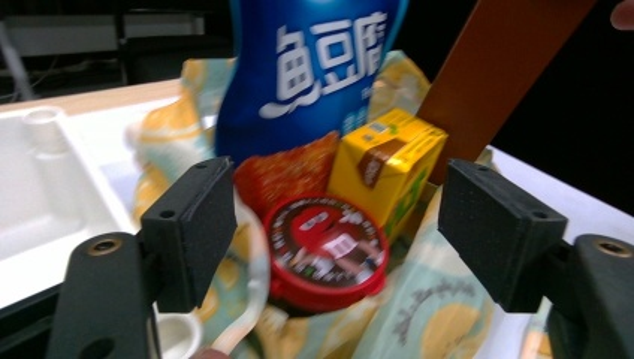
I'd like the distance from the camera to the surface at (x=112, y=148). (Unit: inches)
It's 12 inches away.

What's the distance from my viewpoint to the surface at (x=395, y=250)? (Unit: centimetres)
It's about 23 centimetres away.

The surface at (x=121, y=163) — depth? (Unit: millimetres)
I'd estimate 294 millimetres.

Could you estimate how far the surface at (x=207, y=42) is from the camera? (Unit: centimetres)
Its depth is about 118 centimetres.

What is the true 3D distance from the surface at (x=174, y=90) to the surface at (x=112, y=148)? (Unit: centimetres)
approx 16 centimetres

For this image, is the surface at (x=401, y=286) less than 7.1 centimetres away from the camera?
Nope

